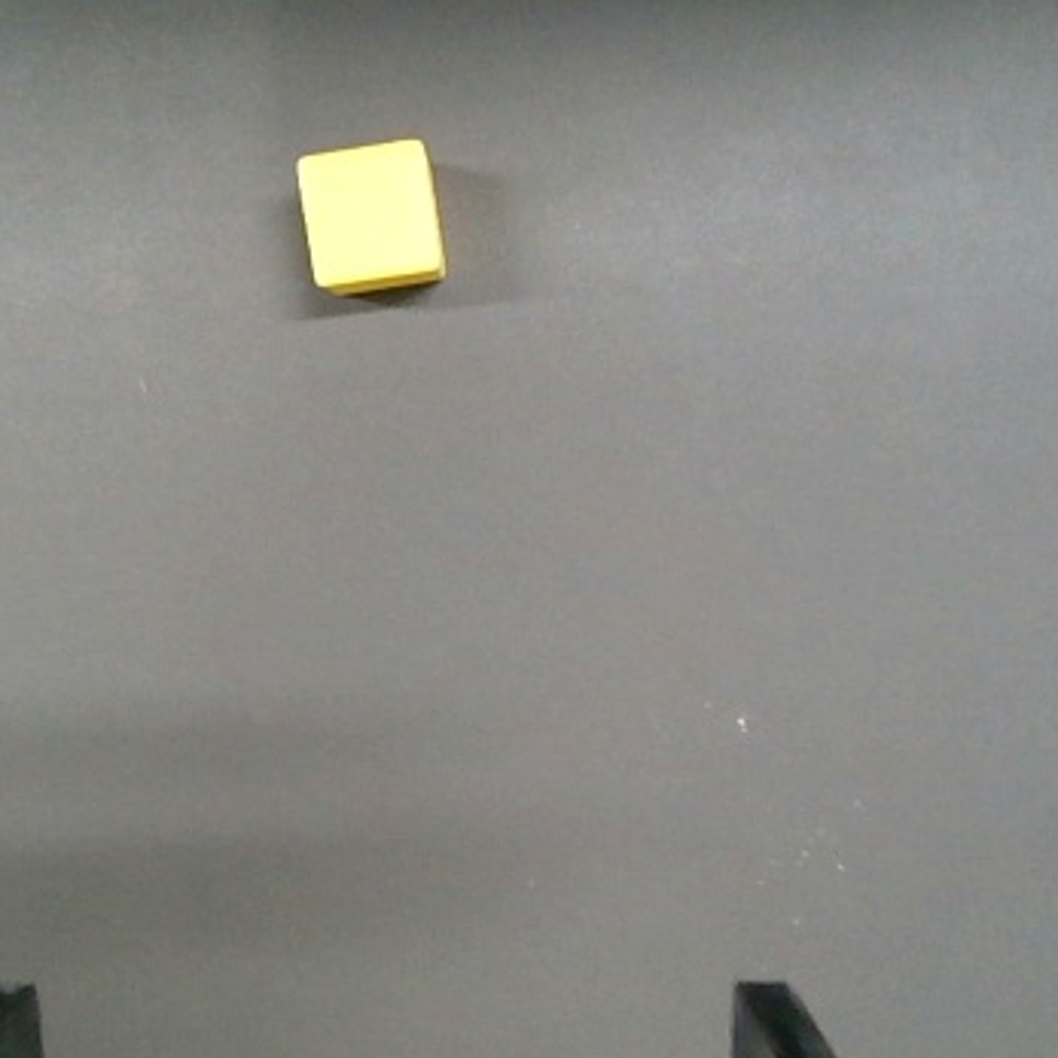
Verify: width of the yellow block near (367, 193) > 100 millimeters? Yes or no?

no

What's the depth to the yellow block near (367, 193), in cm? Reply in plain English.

The distance between the lens and the yellow block near (367, 193) is 45.3 centimeters.

